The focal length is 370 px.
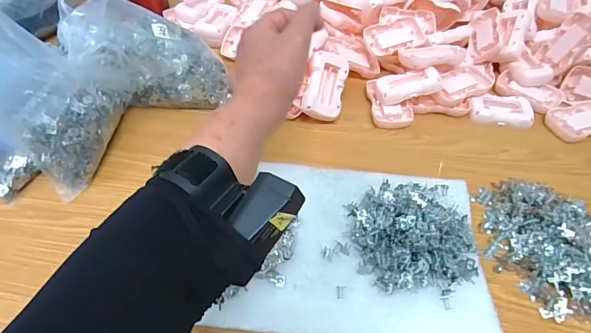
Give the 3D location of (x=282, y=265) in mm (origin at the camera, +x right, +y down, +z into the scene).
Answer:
(-12, 96, 366)

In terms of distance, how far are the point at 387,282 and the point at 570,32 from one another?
1.591 feet

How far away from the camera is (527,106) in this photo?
1.682ft

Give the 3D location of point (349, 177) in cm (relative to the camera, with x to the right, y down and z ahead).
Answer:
(6.4, 1.2, 43.9)

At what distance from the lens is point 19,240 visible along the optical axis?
0.40 metres

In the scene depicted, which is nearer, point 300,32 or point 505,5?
point 300,32

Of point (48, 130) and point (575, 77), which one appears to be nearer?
point (48, 130)

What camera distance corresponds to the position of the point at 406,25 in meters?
0.57

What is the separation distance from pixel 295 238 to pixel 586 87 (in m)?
0.49

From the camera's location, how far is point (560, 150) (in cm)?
48.8

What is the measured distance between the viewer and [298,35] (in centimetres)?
31.5

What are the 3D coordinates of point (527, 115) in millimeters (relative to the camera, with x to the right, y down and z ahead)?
(322, -70, 506)

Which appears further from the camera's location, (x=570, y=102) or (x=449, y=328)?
(x=570, y=102)

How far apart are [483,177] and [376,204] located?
166 mm

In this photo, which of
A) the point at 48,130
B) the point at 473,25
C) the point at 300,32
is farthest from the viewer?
the point at 473,25

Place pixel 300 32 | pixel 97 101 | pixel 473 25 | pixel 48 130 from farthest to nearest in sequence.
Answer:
1. pixel 473 25
2. pixel 97 101
3. pixel 48 130
4. pixel 300 32

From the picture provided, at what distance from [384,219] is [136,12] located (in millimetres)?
419

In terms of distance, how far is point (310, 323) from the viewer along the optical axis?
13.16 inches

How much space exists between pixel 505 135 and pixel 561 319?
248 mm

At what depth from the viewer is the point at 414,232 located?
14.07 inches

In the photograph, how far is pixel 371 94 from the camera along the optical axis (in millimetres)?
534

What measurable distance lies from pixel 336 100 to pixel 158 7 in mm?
394

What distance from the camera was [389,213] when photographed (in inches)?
14.93
